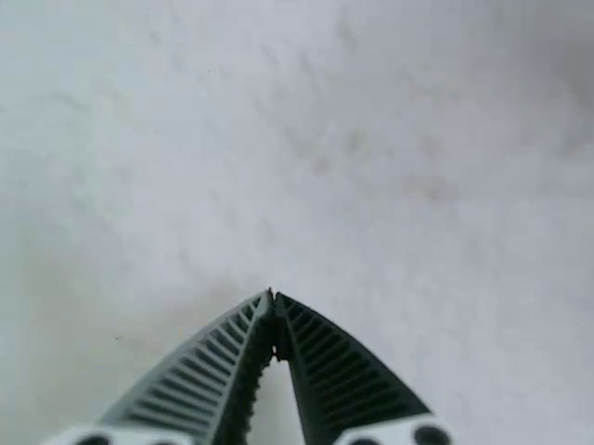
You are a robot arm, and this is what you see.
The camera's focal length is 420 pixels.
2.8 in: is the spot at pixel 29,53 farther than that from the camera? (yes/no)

yes

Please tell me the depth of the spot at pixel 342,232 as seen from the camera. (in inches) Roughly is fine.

6 in

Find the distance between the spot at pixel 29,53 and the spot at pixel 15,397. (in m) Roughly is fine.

0.13 m

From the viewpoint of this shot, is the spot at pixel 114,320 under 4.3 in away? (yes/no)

no

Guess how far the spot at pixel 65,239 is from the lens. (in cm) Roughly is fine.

15 cm

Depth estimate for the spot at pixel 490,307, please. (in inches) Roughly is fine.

6 in

